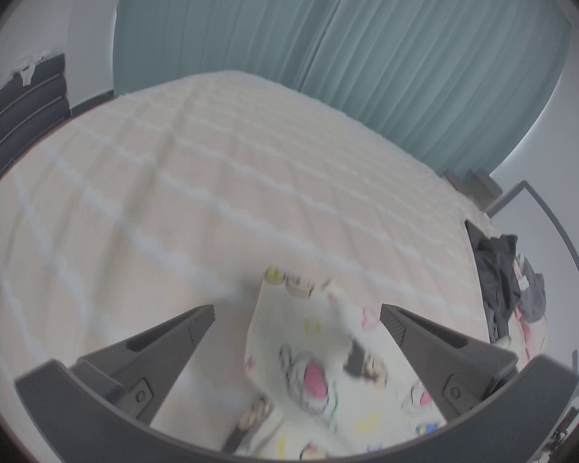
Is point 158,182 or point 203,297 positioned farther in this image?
point 158,182

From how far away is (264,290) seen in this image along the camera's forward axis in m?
0.13

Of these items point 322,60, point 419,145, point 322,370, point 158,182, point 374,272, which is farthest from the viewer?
point 419,145

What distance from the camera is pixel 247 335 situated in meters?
0.12

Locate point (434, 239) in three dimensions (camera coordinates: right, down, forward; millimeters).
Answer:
(315, 22, 314)

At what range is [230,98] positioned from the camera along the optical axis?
38.4cm

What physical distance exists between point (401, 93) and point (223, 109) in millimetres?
1073

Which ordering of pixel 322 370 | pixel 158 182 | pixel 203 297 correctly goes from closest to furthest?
pixel 322 370
pixel 203 297
pixel 158 182

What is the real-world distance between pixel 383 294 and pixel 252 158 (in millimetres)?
261

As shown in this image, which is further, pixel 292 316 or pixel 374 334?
pixel 374 334

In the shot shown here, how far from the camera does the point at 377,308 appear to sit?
175 millimetres

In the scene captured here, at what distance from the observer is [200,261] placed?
144 mm

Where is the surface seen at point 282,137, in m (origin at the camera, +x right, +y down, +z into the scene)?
(-0.015, -0.193, 0.332)

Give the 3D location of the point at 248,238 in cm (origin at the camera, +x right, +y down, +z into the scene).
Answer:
(-4.1, 0.7, 17.4)

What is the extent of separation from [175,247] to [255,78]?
0.90 meters

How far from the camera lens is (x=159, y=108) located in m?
0.26

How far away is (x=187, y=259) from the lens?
0.14 m

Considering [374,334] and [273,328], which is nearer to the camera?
[273,328]

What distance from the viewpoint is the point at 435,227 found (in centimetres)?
35.4

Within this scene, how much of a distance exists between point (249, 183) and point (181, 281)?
14.1cm

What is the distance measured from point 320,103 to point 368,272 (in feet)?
2.73

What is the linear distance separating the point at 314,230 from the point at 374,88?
111.4 cm

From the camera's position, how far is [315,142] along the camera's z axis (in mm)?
374
